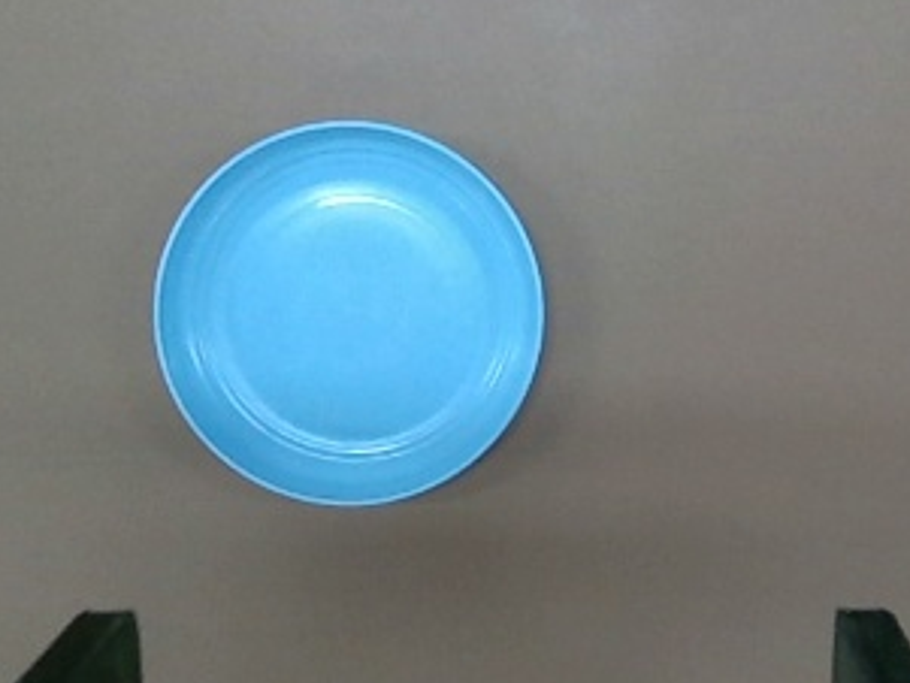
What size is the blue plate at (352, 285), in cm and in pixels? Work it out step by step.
Physical size ≈ 19.7 cm
Edge pixels: (155, 312), (542, 312)
Size in the image = 542 − 155 = 387 px
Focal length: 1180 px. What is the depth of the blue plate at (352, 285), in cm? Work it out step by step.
Depth = focal length × physical size ÷ size in the image = 1180 × 19.7 ÷ 387 = 60.1 cm
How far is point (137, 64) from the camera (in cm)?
61.2
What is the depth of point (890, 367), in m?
0.636
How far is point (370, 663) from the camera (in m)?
0.627
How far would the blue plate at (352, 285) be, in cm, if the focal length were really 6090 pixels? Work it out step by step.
Depth = focal length × physical size ÷ size in the image = 6090 × 19.7 ÷ 387 = 310.0 cm
